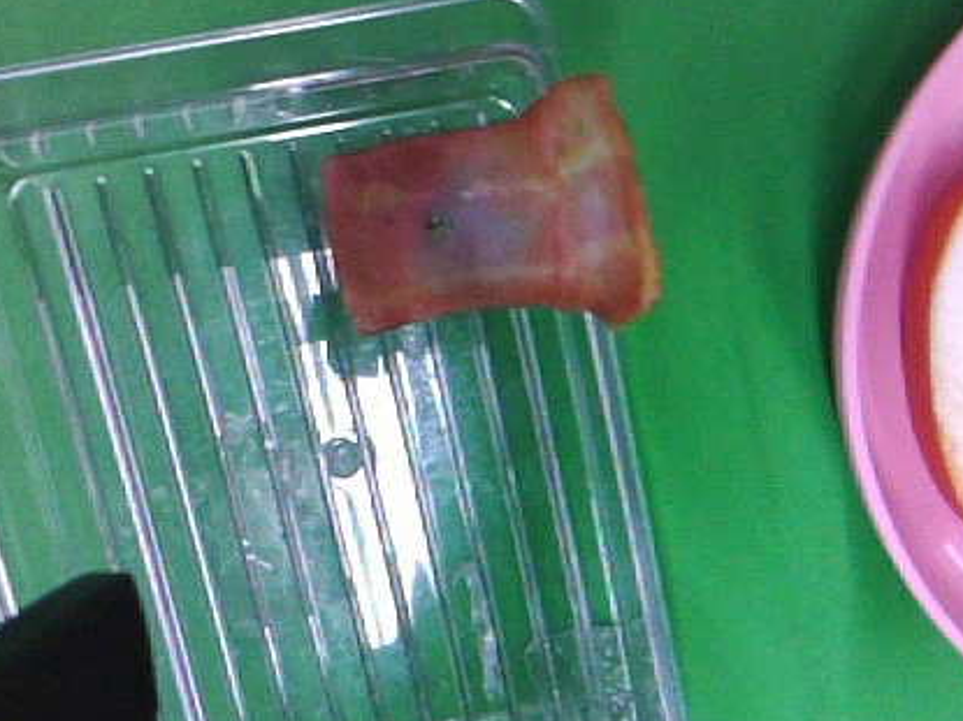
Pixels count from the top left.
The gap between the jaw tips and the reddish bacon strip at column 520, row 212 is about 16.4 centimetres.
